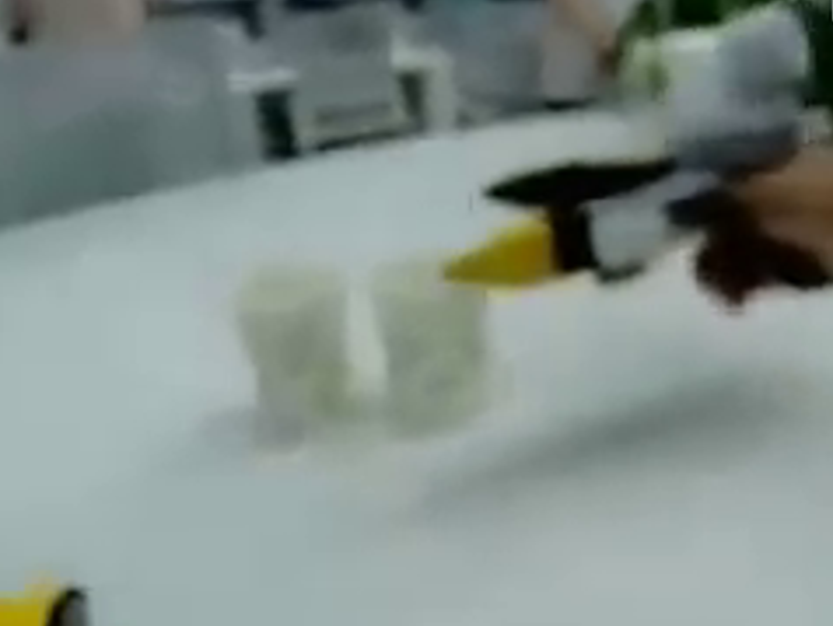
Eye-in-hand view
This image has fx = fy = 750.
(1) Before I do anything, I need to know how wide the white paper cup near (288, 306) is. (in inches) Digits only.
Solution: 2.0
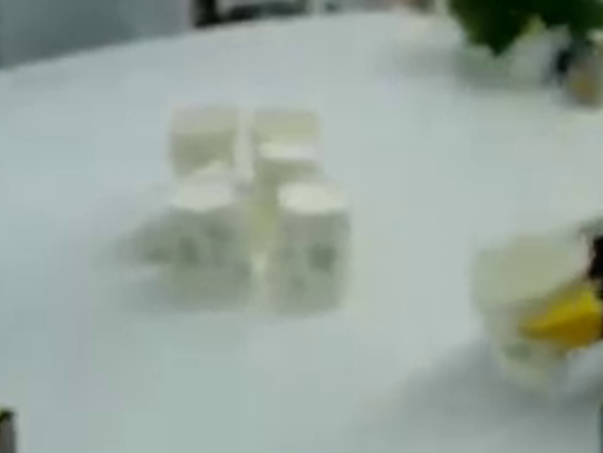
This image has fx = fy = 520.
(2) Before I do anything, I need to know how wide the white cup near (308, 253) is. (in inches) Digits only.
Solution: 2.1
